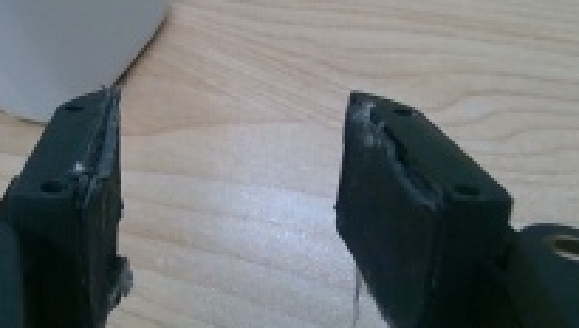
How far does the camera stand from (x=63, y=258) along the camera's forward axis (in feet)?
0.239

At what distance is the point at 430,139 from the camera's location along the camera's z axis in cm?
9.0

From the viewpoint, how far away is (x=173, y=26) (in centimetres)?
20.3

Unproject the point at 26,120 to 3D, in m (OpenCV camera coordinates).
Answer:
(-0.084, -0.014, 0.185)

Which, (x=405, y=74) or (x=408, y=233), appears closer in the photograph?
(x=408, y=233)

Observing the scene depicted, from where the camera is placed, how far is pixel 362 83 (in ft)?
0.602

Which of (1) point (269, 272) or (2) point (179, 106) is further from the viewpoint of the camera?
(2) point (179, 106)

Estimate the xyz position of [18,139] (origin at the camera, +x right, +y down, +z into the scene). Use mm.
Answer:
(-85, -7, 181)

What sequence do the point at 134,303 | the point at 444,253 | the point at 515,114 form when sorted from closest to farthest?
the point at 444,253
the point at 134,303
the point at 515,114

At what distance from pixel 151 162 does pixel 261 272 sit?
0.046 metres

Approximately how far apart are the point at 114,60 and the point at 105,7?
0.73 inches

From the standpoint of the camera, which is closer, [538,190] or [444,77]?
[538,190]

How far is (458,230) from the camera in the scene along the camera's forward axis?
78 mm

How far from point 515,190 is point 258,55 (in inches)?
3.22

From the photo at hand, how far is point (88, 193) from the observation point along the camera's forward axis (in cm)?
7.5

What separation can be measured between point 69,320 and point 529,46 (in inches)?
6.11

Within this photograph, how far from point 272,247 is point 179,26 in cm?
8.7

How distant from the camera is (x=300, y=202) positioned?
16.4 cm

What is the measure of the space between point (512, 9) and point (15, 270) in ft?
0.567

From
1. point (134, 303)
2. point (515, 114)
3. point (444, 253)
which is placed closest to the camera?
point (444, 253)

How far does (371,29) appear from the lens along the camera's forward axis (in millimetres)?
195

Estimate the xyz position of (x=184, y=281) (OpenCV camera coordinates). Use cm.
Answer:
(-2.6, 2.9, 15.3)

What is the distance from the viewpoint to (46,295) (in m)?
0.074
